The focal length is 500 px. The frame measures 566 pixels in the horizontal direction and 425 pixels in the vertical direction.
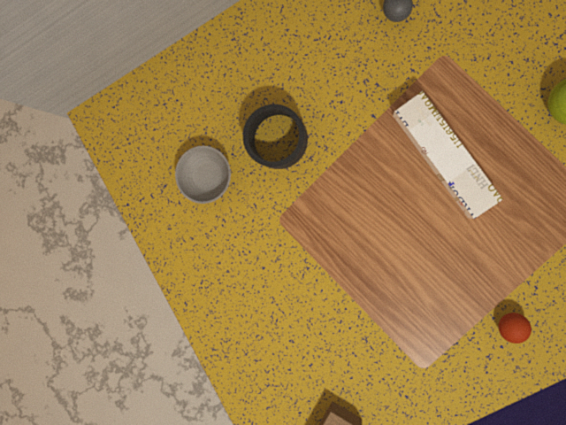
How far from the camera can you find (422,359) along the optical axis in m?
0.748

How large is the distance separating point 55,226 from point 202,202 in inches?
45.93

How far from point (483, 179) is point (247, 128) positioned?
342mm

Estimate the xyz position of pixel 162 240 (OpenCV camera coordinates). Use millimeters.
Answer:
(-196, 45, 808)

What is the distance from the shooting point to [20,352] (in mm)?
1755

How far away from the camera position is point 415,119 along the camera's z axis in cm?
70.3

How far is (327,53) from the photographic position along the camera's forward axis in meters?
0.761

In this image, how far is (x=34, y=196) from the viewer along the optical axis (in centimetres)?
173.5

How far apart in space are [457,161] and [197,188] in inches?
15.46

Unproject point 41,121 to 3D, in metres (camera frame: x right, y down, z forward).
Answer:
(-0.838, -0.314, 1.725)

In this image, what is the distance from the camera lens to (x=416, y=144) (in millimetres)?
721

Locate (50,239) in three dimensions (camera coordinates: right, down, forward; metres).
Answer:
(-0.806, 0.094, 1.728)

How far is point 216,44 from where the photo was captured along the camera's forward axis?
0.787m

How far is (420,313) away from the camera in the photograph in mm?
747

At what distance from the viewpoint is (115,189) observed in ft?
2.686

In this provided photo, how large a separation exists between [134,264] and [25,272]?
410mm

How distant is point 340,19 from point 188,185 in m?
0.346

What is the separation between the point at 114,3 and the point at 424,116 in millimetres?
437

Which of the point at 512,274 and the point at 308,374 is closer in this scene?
the point at 512,274
